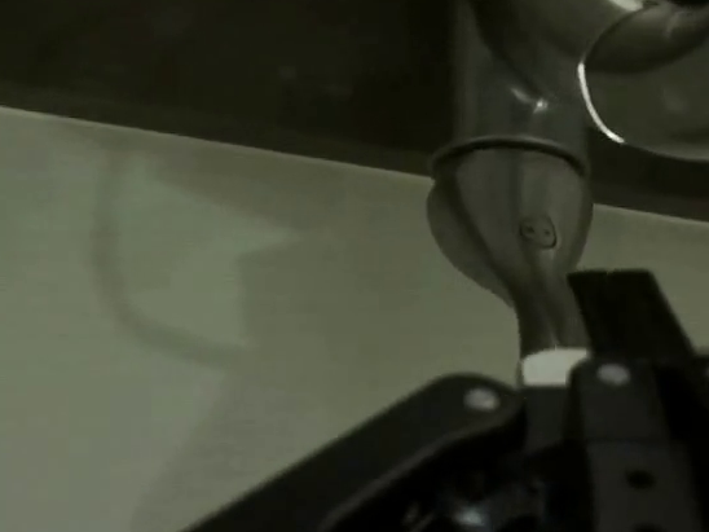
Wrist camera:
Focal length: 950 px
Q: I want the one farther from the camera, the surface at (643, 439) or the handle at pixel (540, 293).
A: handle at pixel (540, 293)
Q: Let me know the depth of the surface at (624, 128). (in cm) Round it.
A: 19
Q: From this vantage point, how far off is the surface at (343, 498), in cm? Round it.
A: 10
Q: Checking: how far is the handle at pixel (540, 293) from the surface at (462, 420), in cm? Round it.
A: 15
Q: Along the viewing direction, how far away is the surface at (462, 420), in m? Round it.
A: 0.11
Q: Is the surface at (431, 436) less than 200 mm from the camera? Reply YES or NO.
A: YES
